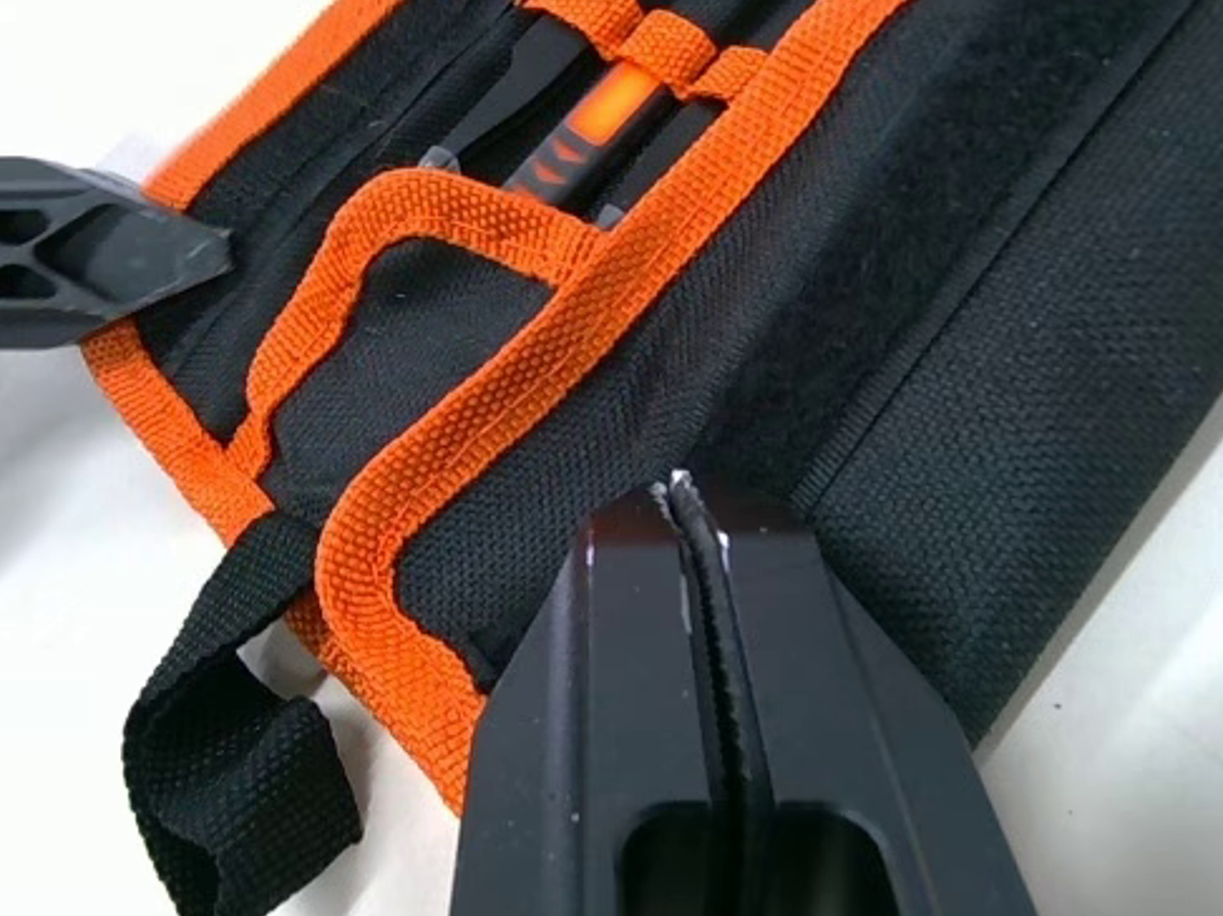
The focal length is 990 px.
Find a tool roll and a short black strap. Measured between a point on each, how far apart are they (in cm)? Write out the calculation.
Tool roll: pixel (876, 184), depth ≈ 11.0 cm
Short black strap: pixel (235, 773), depth ≈ 10.9 cm
Offset across the image ≈ 9.7 cm
Depth offset = 11.0 - 10.9 = 0.1 cm
Total distance = sqrt(offset across the image^2 + depth offset^2) = sqrt(9.7^2 + 0.1^2) = 9.7 cm
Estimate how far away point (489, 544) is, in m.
0.112
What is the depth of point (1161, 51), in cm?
10.9
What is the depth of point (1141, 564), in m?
0.096
